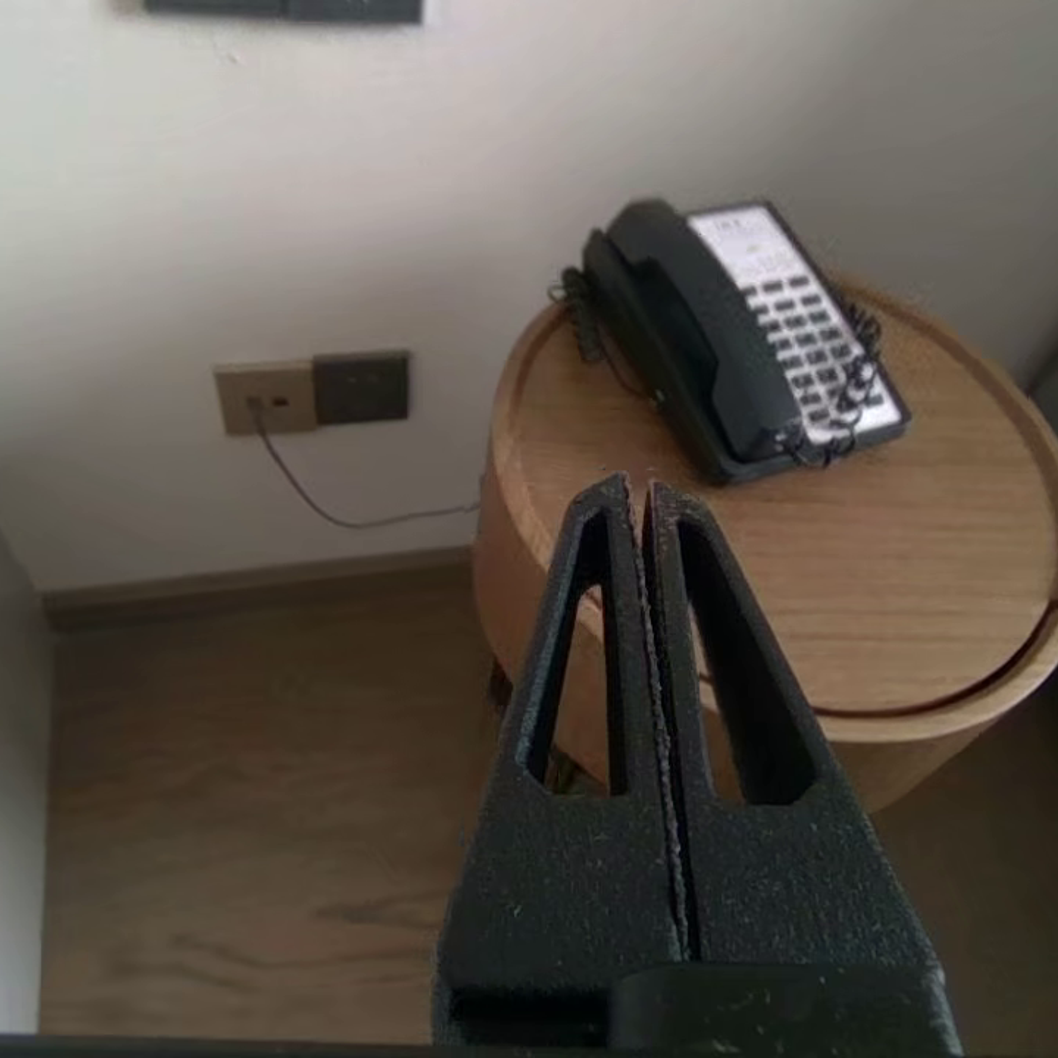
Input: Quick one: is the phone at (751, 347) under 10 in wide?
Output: Yes
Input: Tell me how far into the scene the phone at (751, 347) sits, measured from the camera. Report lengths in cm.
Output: Somewhere near 58.7 cm.
